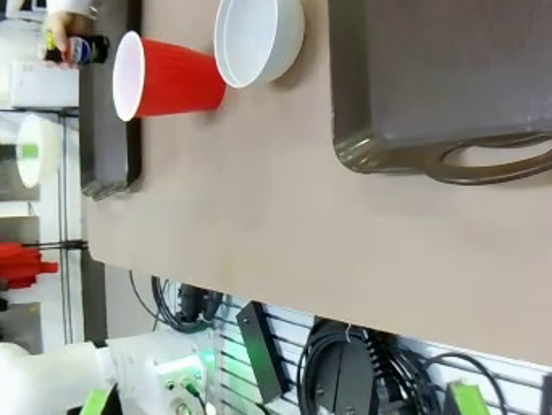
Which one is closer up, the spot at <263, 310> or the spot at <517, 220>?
Of the spot at <263, 310> and the spot at <517, 220>, the shallower in depth is the spot at <517, 220>.
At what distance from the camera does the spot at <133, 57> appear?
The distance from the camera to the spot at <133, 57> is 64.3 centimeters.
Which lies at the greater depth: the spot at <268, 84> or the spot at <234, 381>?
Of the two, the spot at <268, 84> and the spot at <234, 381>, the farther is the spot at <234, 381>.
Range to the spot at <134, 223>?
The estimated depth of the spot at <134, 223> from the camera is 92.4 centimeters.
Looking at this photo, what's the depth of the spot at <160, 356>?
From the viewpoint of this photo, the spot at <160, 356> is 99.4 centimeters away.
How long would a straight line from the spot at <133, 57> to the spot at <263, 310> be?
The spot at <263, 310> lies at a distance from the spot at <133, 57> of about 42.5 centimeters.
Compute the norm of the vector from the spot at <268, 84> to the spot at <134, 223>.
Taking depth into account, the spot at <268, 84> and the spot at <134, 223> are 43.2 centimeters apart.
